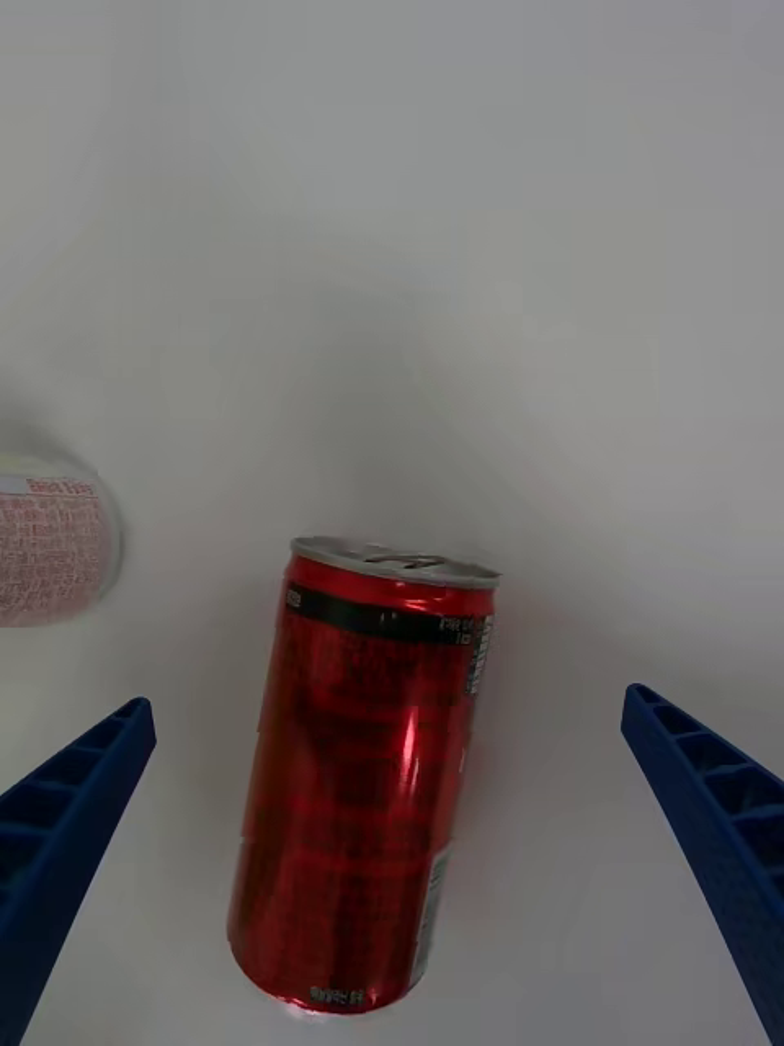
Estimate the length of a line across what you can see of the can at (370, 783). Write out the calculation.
Actual size ≈ 4.9 cm
Edge pixels: (254, 761), (458, 800)
Apparent size = √((458 - 254)² + (800 - 761)²) = 208 px
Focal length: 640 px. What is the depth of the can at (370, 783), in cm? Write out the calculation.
Depth = focal length × actual size / apparent size = 640 × 4.9 / 208 = 15.1 cm
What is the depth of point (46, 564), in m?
0.169
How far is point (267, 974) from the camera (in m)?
0.142
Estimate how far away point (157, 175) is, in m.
0.201
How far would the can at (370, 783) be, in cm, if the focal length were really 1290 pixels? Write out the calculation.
Depth = focal length × actual size / apparent size = 1290 × 4.9 / 208 = 30.4 cm
